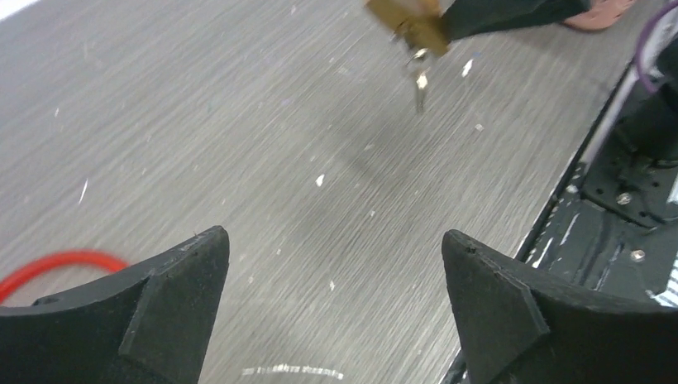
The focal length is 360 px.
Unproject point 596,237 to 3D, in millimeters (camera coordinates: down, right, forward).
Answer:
(43, 239, 327)

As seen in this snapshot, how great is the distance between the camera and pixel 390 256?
0.323 meters

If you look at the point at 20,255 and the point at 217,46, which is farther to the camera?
the point at 217,46

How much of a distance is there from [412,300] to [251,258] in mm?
147

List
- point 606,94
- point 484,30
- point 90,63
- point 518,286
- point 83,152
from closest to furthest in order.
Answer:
point 518,286 < point 484,30 < point 83,152 < point 606,94 < point 90,63

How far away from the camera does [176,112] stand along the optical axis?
16.00 inches

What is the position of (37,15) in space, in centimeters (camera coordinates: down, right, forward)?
(-24.4, -41.7, 49.2)

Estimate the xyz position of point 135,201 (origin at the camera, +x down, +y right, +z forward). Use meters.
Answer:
(0.009, -0.202, 0.353)

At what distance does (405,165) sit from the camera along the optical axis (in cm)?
36.8

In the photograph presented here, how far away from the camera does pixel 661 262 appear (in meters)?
0.311

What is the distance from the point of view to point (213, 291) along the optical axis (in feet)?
0.425

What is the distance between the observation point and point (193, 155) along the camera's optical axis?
37.9 centimetres

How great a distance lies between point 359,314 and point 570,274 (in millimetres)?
190

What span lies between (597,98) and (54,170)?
0.604 metres

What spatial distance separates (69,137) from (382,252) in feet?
1.191

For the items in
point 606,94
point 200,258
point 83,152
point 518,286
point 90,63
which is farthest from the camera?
point 90,63

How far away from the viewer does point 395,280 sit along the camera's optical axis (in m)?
0.313

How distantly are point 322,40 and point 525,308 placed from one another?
440 mm

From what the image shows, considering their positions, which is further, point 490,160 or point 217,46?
point 217,46

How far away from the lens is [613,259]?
315mm

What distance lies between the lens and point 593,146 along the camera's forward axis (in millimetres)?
374

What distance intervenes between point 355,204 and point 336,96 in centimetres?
14.0

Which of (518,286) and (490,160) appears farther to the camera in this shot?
(490,160)
